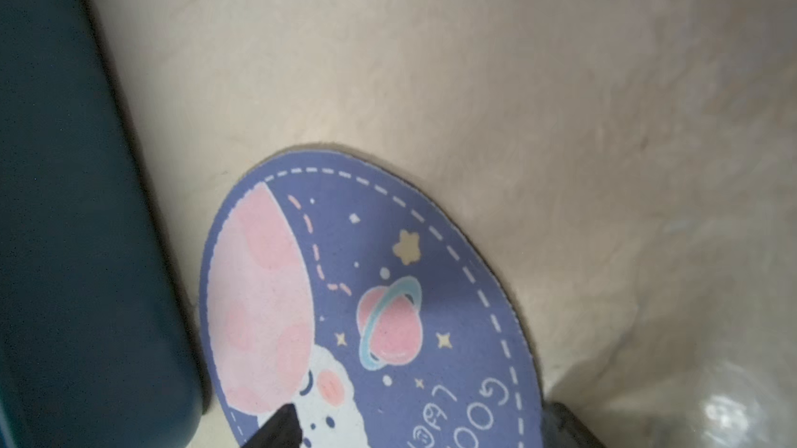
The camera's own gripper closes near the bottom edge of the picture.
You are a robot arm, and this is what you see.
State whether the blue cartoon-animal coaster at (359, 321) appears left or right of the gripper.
left
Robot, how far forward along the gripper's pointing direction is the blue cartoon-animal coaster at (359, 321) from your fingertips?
approx. 2.5 cm
